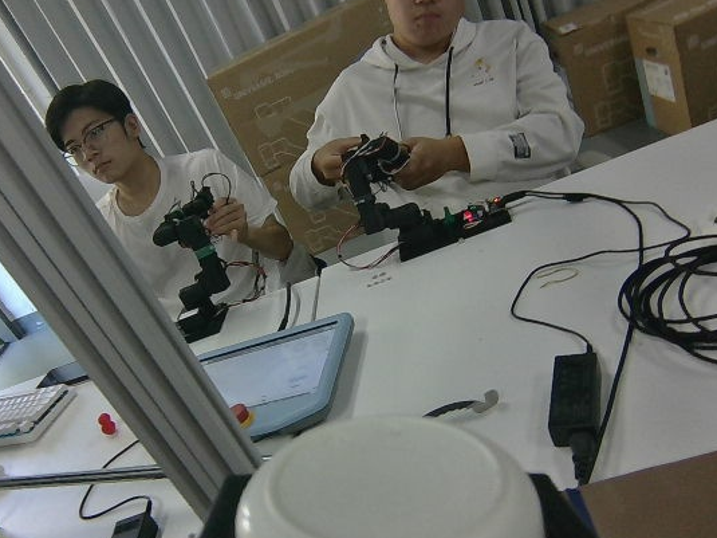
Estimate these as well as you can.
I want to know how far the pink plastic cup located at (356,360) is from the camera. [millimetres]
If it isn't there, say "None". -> None
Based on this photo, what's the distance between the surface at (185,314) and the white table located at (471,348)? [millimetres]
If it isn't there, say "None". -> Approx. 588 mm
